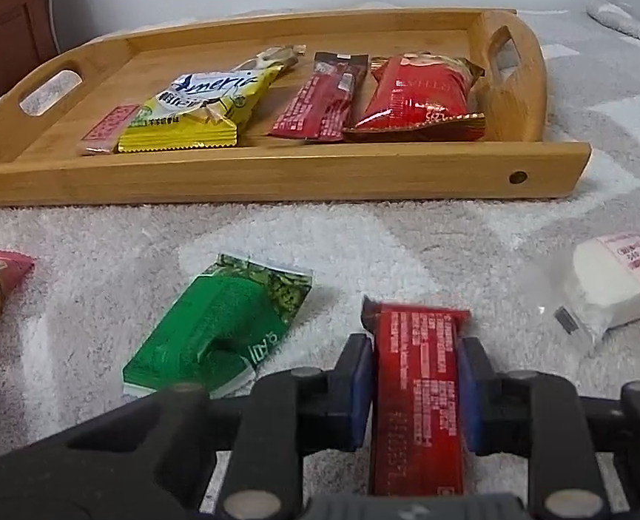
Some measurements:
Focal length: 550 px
How far is point (402,369) from where the picture was taken? The camera is 5.3 inches from point (402,369).
What is the distance between the camera and point (5,151)? Maybe 12.8 inches.
Check if point (541,205) is closer to camera than point (621,269). Answer yes or no. no
What's the camera depth reading for point (362,322)? Depth: 7.6 inches.
Okay, point (604,120) versus point (455,288): which one's closer to the camera? Point (455,288) is closer.
Based on this photo, what's the distance between point (455,288) and point (362,322)? I get 1.5 inches.
